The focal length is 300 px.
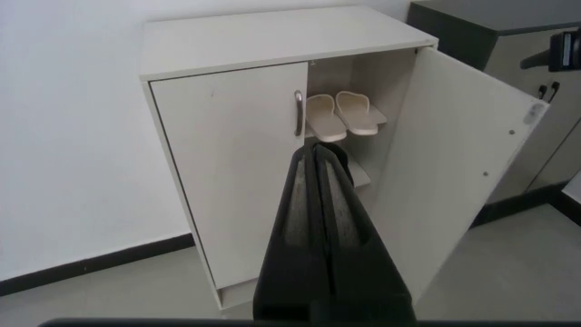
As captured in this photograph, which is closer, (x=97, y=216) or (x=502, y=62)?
(x=502, y=62)

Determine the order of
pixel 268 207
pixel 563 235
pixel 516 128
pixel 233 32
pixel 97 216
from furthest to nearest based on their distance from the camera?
pixel 563 235, pixel 97 216, pixel 268 207, pixel 233 32, pixel 516 128

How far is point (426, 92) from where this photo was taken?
56.9 cm

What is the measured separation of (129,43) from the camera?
62.1 centimetres

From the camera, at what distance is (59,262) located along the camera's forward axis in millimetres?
934

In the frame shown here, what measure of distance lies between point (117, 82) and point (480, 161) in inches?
29.14

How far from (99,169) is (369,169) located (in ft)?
2.376

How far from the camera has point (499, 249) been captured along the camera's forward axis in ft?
3.625

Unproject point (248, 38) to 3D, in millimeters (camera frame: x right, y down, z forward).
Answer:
(-70, -219, 511)

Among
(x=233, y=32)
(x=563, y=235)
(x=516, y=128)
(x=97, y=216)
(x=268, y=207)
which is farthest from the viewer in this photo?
(x=563, y=235)

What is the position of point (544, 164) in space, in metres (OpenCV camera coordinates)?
(0.873, -0.005, 1.013)

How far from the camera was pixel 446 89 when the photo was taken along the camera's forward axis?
524mm

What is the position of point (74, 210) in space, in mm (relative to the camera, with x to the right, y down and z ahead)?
(-601, 123, 833)

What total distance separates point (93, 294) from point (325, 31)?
1031mm

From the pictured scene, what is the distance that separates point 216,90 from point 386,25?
357 millimetres

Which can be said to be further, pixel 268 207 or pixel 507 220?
pixel 507 220

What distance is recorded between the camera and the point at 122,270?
100.1 cm

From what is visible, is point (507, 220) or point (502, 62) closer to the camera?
point (502, 62)

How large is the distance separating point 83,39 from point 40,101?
17.3cm

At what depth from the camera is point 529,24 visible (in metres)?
0.612

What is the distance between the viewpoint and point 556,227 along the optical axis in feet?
3.873

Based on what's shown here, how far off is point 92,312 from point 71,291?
0.141 m

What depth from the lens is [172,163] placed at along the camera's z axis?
48.8 centimetres
